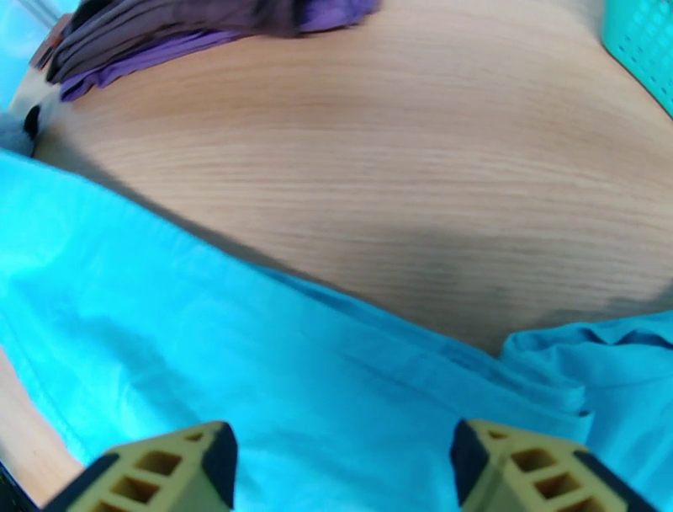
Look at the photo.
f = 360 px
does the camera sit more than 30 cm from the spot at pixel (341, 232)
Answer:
No
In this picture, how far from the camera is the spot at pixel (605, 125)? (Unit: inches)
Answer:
It's about 6.2 in away.
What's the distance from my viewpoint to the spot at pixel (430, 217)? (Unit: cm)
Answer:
About 16.5 cm.
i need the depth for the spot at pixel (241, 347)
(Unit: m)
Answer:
Close to 0.163 m.
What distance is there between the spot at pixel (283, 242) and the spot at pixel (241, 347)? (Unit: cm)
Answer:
The distance is about 5.5 cm.
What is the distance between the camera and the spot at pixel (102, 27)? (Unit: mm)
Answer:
I'd estimate 156 mm.
